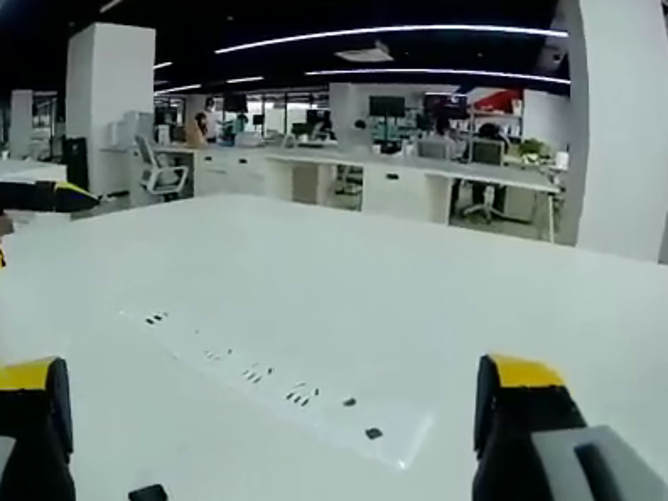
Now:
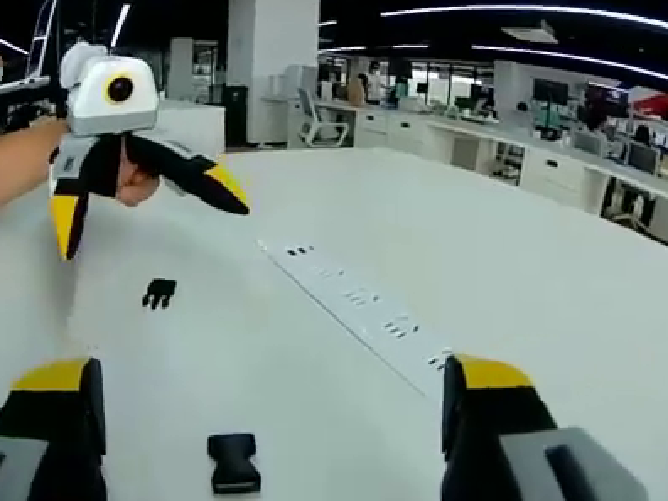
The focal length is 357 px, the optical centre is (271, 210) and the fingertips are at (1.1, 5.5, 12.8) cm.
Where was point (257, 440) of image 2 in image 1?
[165, 488]
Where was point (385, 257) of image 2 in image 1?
[236, 310]
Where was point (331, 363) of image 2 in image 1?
[207, 415]
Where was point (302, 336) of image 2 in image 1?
[178, 396]
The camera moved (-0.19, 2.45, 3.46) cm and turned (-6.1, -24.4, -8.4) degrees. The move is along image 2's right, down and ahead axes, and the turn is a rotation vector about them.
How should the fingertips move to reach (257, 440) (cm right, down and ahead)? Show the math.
Same point in image 1: (165, 488)
Lens distortion: too large to triangulate
Estimated depth ≈ 13.5 cm
Right of the camera ≈ -0.6 cm
Down from the camera ≈ 10.3 cm
From the fingertips = (right, down, depth) - fingertips = (-0.6, 10.3, 13.5) - (1.1, 5.5, 12.8) = (-1.7, 4.8, 0.7) cm
Between the fingers? no
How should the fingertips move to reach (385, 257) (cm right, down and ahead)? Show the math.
Same point in image 1: (236, 310)
Lens distortion: small
Without the rotation = (236, 310) rotated by (6.1, 24.4, 8.4) degrees = (379, 278)
Parallax in y = 278 - 257 = 21 px
Pixels from centre = 278 - 210 = 68 px
Depth = (focal length * move down - pixels from centre * move ahead) / parallax = (357 * 2.45 - 68 * 3.46) / 21 = (874.65 - 235.28) / 21 = 639.37 / 21 = 30.4 cm
Right of the camera ≈ 10.2 cm
Down from the camera ≈ 4.2 cm
From the fingertips = (right, down, depth) - fingertips = (10.2, 4.2, 30.4) - (1.1, 5.5, 12.8) = (9.1, -1.3, 17.6) cm
Between the fingers? no
